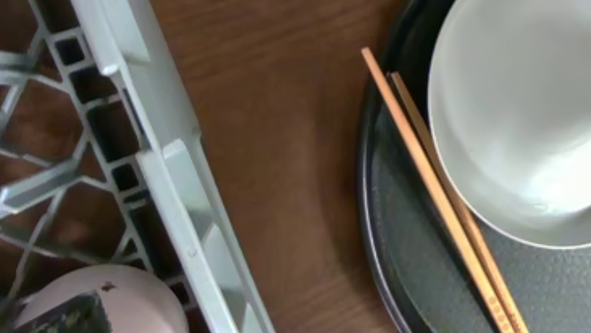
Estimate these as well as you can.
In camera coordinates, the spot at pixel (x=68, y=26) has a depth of 274 millimeters.
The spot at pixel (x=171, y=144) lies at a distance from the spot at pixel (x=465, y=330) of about 218 millimeters.
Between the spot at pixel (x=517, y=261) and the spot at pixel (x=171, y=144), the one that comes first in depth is the spot at pixel (x=171, y=144).
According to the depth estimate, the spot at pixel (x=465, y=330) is 323 millimeters from the camera.
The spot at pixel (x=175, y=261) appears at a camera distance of 295 millimeters.
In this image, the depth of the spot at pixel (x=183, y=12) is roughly 286 millimeters.
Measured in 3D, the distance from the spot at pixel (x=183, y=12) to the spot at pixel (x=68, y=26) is 56 millimeters.
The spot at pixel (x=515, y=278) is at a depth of 321 millimeters.
